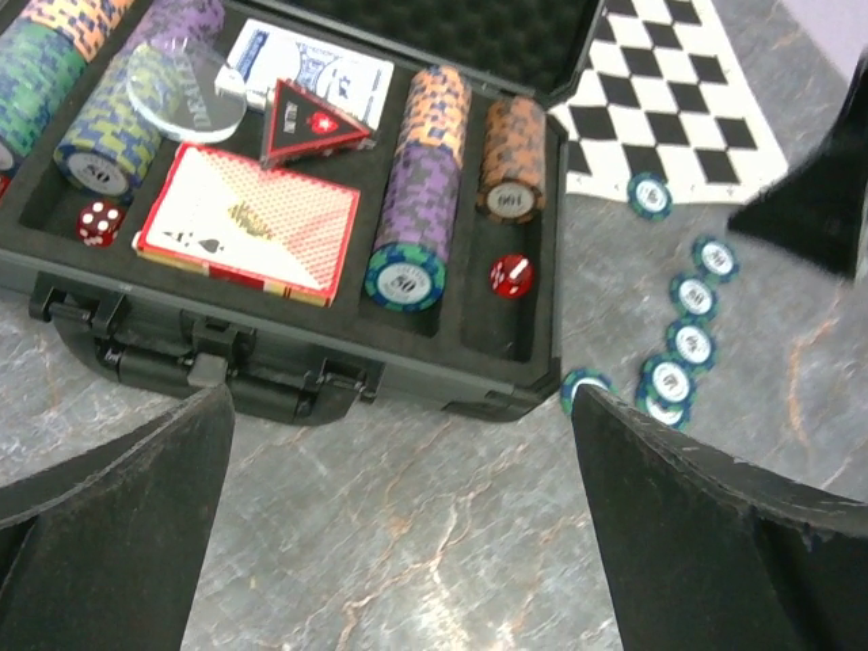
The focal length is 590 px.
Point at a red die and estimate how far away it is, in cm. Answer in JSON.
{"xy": [510, 274], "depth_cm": 32.4}
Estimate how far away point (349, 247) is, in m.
0.294
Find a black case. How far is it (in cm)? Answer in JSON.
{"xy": [171, 331], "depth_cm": 28.0}
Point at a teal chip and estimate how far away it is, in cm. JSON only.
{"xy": [651, 197], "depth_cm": 45.0}
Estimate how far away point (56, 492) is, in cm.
8.2
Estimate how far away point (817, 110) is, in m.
0.564
